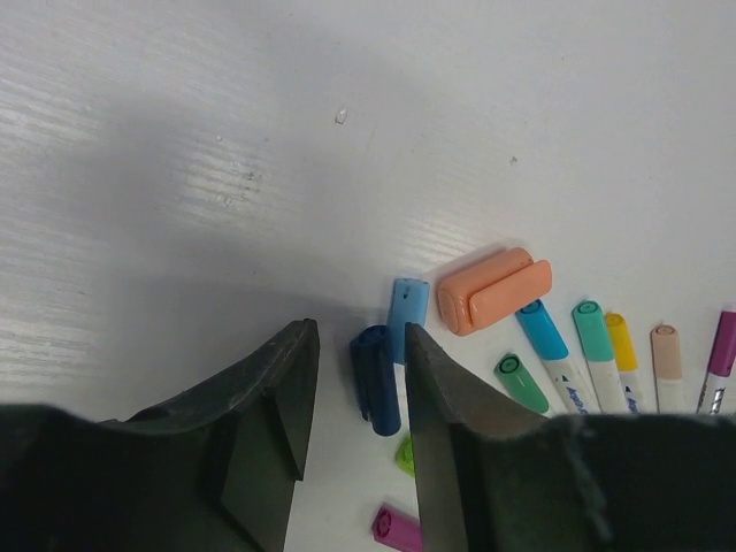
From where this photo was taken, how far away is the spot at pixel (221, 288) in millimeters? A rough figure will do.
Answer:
136
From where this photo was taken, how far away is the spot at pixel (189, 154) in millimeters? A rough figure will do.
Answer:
124
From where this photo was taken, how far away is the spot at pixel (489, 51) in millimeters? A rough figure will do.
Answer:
162
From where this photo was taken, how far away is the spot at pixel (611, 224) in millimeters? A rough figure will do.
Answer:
213
